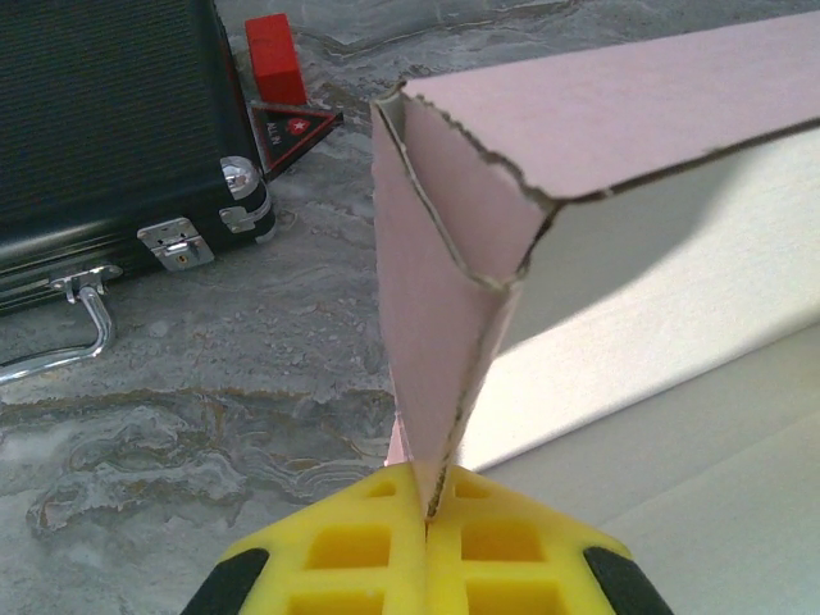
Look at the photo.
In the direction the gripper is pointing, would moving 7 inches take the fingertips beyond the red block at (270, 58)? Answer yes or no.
No.
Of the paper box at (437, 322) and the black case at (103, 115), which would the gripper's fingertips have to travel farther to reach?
The black case.
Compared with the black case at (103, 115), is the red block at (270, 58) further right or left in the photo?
Right.
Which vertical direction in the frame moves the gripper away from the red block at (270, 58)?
Down.
